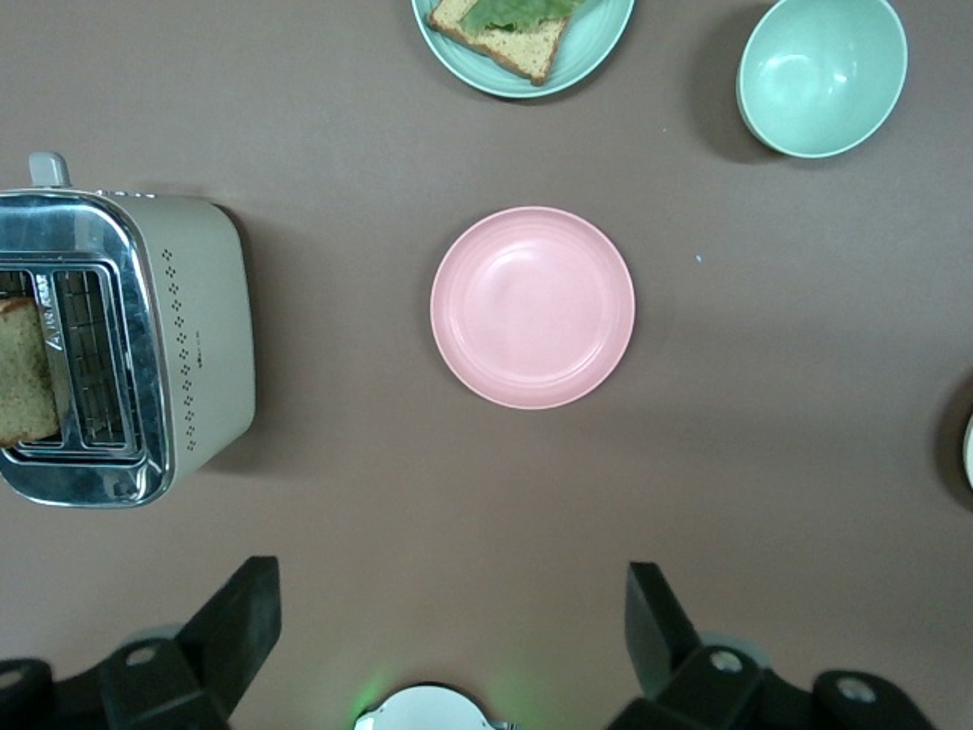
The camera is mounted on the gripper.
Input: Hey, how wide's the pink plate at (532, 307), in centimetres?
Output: Probably around 20.1 centimetres.
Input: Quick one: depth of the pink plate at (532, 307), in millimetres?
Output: Approximately 594 millimetres.
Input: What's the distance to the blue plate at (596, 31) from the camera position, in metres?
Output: Depth: 0.520 metres.
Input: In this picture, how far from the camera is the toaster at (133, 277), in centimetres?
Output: Roughly 43.1 centimetres.
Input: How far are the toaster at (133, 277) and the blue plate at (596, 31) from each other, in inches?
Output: 17.2 inches
